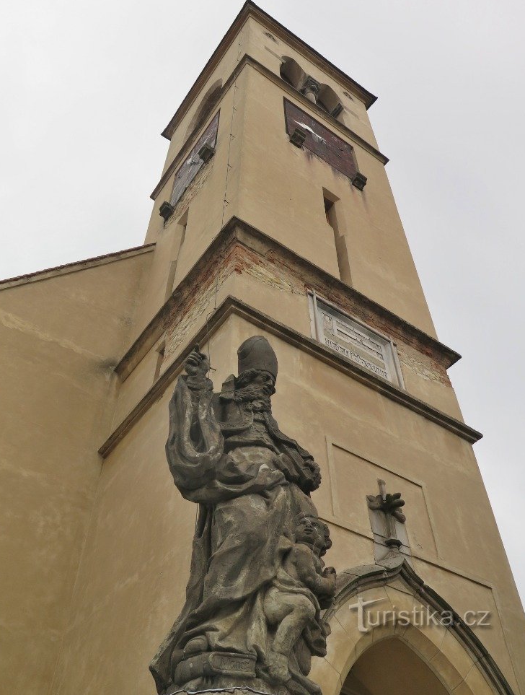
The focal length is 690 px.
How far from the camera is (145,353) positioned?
8524 millimetres

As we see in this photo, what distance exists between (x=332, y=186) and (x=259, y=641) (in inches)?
326

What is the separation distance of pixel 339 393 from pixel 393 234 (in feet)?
14.8

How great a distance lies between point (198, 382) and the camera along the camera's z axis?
339 centimetres

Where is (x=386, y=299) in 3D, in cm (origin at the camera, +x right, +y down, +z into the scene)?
(160, -62, 882)

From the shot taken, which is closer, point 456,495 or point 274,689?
point 274,689

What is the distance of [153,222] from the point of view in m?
12.2

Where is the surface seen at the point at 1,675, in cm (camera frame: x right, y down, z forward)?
(-228, 286, 601)

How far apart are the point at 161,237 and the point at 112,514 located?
537 centimetres

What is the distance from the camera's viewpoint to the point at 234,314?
6.40 metres

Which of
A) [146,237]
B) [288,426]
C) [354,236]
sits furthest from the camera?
[146,237]

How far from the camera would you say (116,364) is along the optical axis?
9150 mm

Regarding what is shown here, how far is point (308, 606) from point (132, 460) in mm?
4558

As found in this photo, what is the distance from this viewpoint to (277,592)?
2823mm

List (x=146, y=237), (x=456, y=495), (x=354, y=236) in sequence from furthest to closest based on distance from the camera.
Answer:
(x=146, y=237), (x=354, y=236), (x=456, y=495)

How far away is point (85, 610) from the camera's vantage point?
21.1 feet

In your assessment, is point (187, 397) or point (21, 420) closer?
point (187, 397)

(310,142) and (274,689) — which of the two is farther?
(310,142)

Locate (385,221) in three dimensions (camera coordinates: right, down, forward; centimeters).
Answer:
(190, -195, 1059)

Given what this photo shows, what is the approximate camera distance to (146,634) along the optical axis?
5116mm

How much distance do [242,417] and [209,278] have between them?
166 inches

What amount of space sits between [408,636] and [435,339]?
4.16 meters

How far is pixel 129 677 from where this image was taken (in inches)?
202
